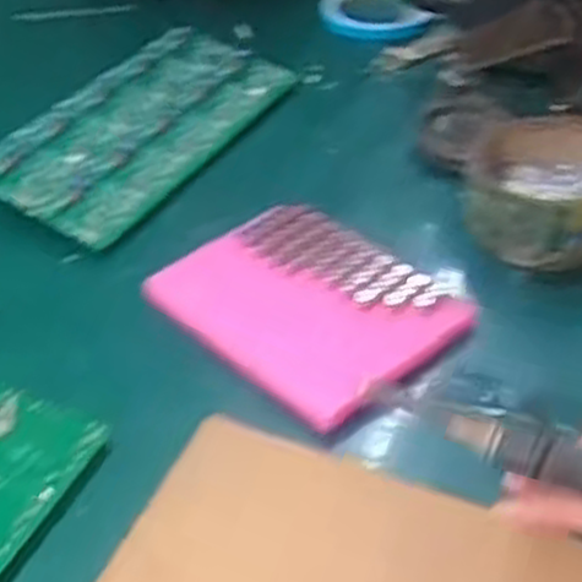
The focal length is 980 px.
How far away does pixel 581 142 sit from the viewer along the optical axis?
571mm

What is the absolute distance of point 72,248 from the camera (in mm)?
562

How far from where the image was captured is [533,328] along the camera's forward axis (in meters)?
0.516

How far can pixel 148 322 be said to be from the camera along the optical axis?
52.2cm

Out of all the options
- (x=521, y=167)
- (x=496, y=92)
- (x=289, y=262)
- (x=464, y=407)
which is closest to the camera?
(x=464, y=407)

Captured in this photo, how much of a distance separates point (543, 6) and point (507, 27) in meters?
0.035

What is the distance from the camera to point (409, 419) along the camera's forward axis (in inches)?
18.48

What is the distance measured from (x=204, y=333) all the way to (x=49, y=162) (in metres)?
0.168

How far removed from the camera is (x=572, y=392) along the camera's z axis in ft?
1.598

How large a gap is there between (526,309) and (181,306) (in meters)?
0.182

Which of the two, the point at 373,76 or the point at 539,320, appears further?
the point at 373,76

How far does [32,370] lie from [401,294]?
19.7 centimetres

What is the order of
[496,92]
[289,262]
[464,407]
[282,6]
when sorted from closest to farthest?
1. [464,407]
2. [289,262]
3. [496,92]
4. [282,6]

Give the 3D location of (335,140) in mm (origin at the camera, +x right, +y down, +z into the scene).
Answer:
(29, -100, 645)

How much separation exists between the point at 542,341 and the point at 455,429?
0.463ft

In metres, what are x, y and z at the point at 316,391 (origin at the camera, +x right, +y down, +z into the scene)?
(0.012, 0.049, 0.483)

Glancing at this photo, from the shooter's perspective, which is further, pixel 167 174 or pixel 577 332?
pixel 167 174

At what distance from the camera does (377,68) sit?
0.713 meters

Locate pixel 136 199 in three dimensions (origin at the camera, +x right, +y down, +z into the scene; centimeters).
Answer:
(-9.3, -5.5, 58.6)

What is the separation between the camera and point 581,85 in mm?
631

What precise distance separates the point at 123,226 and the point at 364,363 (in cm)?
17.6

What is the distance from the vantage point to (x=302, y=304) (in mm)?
513

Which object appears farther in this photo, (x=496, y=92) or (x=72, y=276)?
(x=496, y=92)
